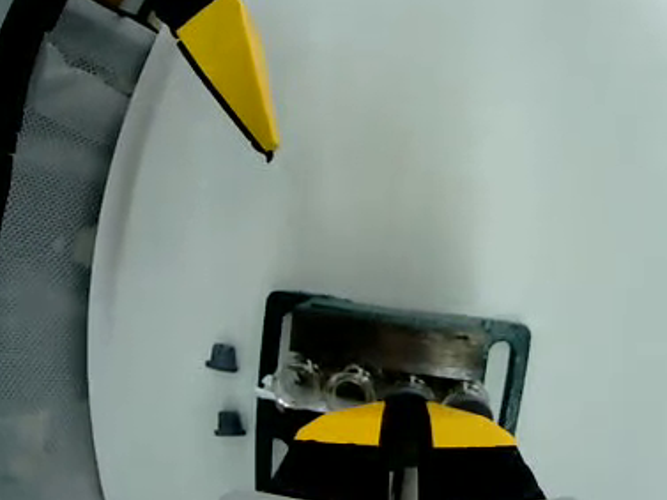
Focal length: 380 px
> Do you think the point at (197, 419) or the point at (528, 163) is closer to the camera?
the point at (528, 163)
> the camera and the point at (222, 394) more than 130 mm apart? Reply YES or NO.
YES
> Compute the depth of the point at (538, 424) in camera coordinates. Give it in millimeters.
164 mm
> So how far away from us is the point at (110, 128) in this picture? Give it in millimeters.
266 mm
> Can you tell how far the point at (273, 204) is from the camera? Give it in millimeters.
212 mm
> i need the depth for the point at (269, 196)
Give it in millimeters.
214 mm
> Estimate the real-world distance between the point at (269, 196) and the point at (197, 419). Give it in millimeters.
147 mm
